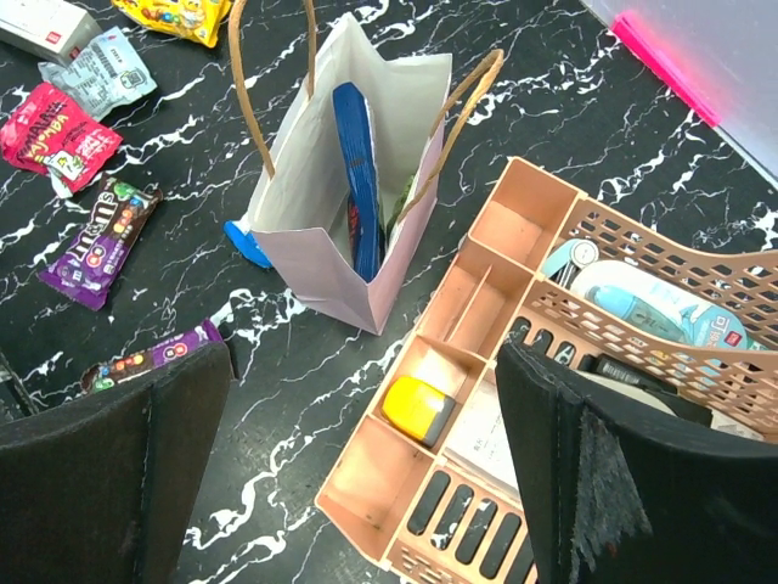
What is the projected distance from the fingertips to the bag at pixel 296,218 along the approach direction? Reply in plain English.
Around 18.2 centimeters forward.

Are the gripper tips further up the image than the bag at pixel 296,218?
No.

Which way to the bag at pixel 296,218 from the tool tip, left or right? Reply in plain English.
Left, I think.

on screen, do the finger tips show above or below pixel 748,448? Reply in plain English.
The finger tips appear above pixel 748,448 in the photo.

